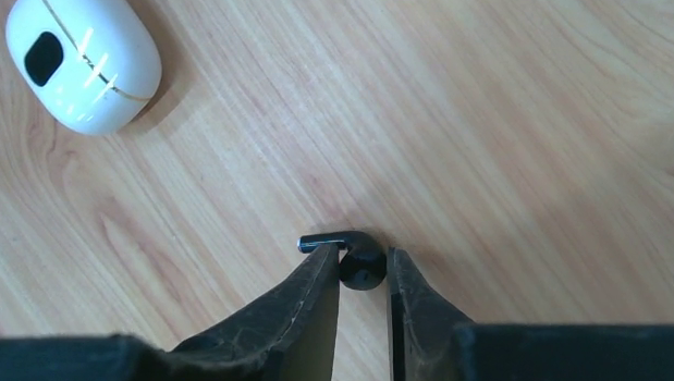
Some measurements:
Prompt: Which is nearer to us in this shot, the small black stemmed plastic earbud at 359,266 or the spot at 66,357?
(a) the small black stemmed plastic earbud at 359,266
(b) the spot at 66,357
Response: (b) the spot at 66,357

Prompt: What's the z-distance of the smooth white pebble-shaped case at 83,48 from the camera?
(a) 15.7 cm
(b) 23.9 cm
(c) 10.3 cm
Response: (a) 15.7 cm

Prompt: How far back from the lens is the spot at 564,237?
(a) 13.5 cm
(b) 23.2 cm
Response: (a) 13.5 cm

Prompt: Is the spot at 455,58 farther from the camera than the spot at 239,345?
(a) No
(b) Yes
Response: (b) Yes

